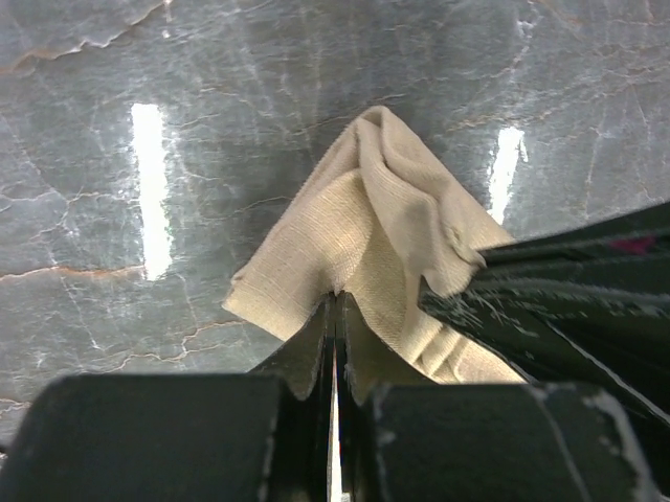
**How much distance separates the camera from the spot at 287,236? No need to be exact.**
It's about 6 in away.

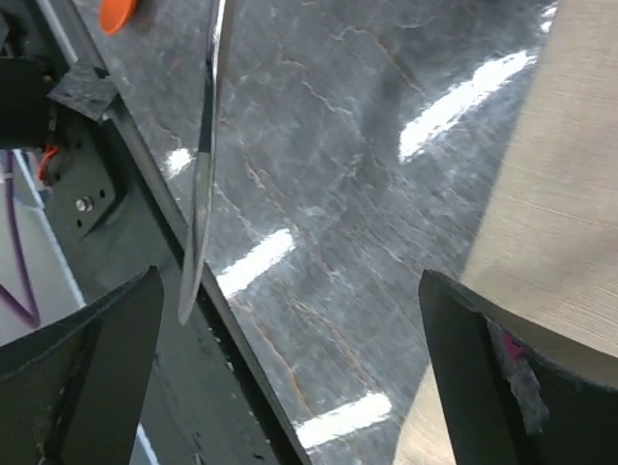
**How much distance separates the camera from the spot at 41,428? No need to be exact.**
It's about 3 in away.

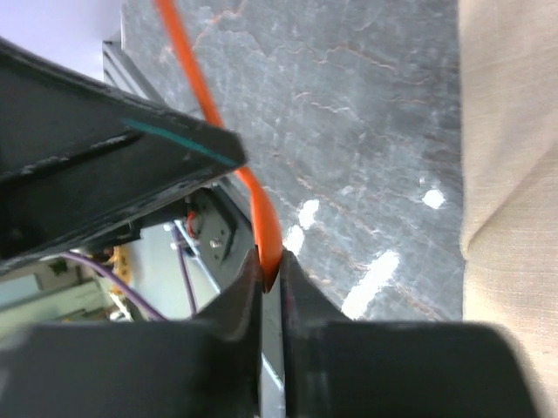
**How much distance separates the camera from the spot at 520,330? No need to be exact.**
It's about 5 in away.

